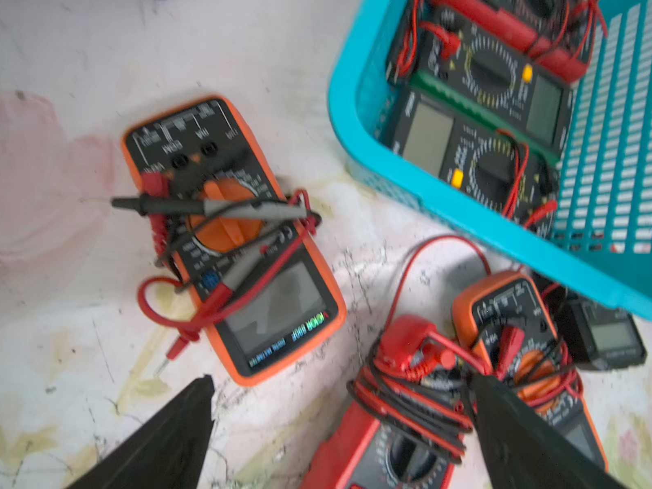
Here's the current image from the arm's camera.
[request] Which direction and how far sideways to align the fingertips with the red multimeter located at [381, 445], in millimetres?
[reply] right by 23 mm
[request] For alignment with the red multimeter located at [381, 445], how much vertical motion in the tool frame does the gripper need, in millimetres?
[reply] down by 94 mm
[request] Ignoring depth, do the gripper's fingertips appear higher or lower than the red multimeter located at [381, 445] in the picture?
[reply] higher
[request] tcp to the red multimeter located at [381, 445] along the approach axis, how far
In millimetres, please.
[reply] 34 mm
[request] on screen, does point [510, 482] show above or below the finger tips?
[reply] below
